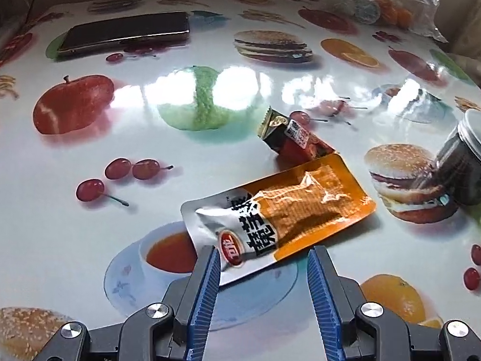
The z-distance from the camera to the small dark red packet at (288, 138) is 8.0 in.
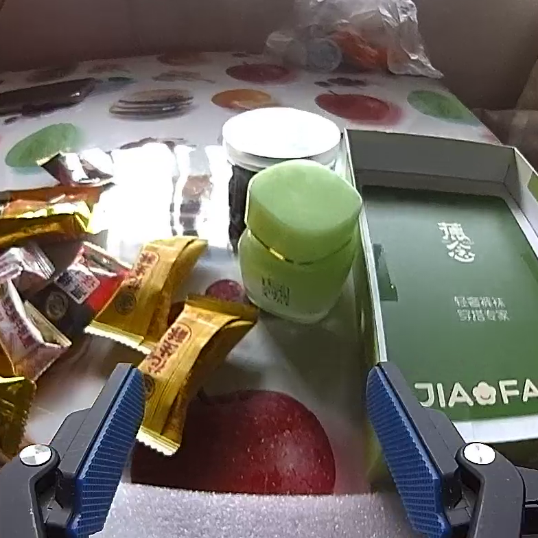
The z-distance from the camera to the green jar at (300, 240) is 6.8 in.
